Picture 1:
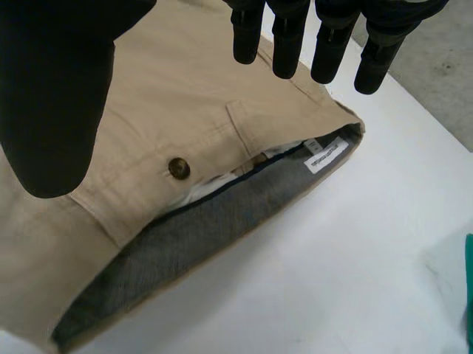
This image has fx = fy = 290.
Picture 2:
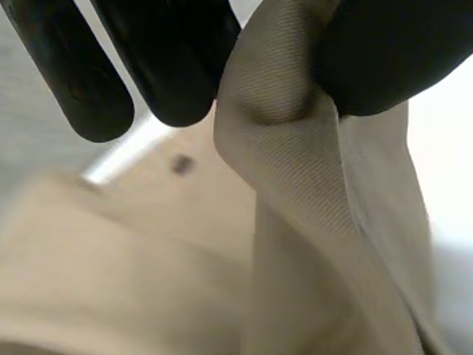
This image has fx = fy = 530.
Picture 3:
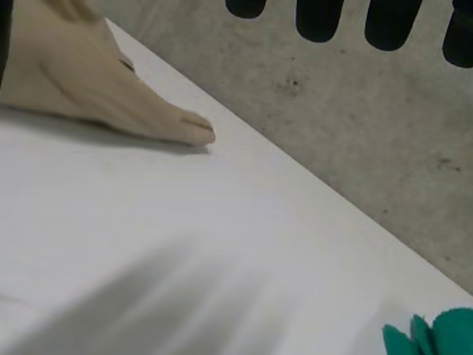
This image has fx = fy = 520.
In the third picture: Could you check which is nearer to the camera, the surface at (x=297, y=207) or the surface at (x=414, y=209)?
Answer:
The surface at (x=297, y=207)
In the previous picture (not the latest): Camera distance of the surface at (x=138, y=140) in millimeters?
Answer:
609 mm
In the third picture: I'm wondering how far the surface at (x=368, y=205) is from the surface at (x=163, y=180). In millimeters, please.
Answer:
351 mm
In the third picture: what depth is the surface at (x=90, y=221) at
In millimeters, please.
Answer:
296 mm
